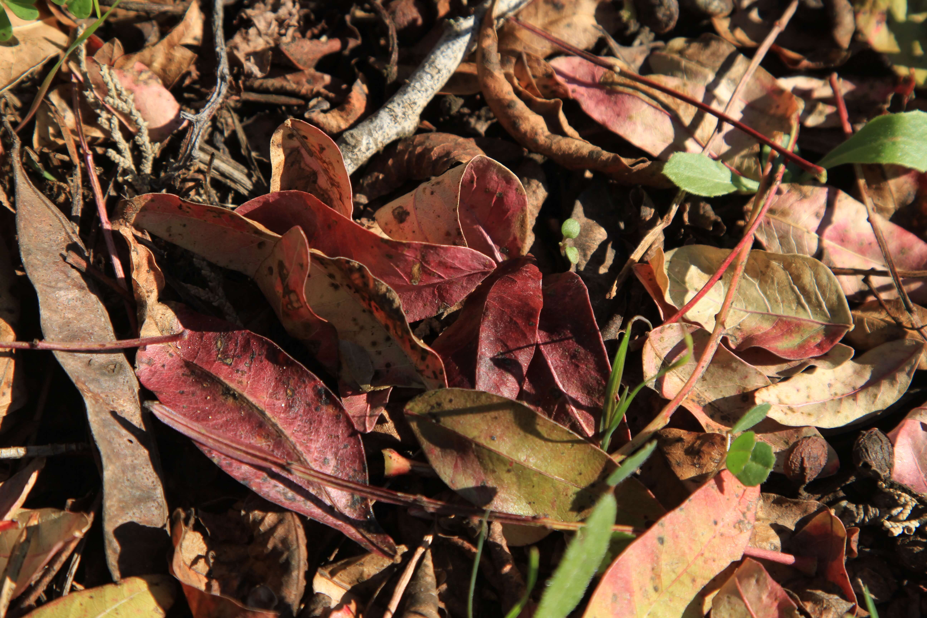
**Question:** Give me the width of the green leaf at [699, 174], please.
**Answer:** approximately 12 millimetres

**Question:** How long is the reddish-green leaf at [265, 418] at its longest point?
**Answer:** approximately 77 millimetres

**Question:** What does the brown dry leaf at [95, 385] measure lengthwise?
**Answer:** approximately 109 millimetres

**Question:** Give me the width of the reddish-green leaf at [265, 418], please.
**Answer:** approximately 31 millimetres

